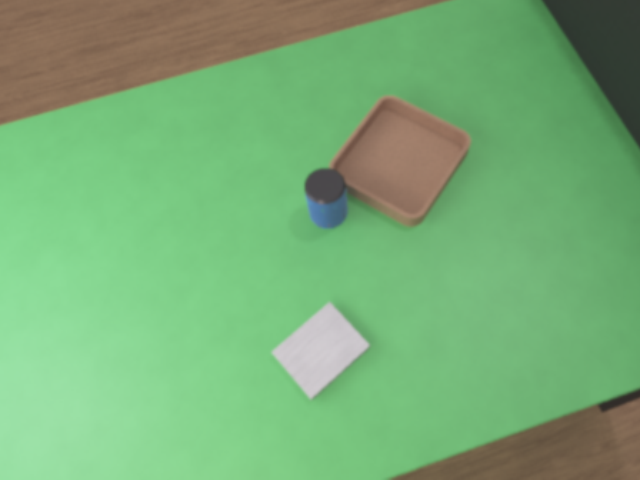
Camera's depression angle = 66°
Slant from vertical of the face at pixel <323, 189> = 90°
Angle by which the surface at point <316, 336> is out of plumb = 90°
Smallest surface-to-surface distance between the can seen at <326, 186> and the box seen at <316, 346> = 149 millimeters
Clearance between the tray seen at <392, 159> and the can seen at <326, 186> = 18 millimeters
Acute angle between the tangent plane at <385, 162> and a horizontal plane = 0°
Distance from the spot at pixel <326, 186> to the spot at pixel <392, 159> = 202 millimeters
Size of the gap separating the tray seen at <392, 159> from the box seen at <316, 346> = 206 millimeters
